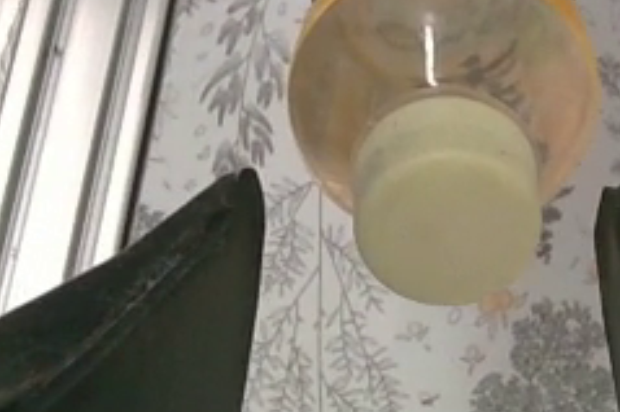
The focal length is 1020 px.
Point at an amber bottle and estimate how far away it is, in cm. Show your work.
Position in the image: (447, 42)
Edge pixels: (301, 27), (591, 134)
Apparent size = sqrt((591 - 301)^2 + (134 - 27)^2) = 309 px
Physical size: about 6.0 cm
Depth = focal length * physical size / apparent size = 1020 * 6.0 / 309 = 19.8 cm
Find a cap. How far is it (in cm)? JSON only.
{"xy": [442, 195], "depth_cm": 15.7}
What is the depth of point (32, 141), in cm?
43.5
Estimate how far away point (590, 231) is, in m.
0.494
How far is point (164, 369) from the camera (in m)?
0.096
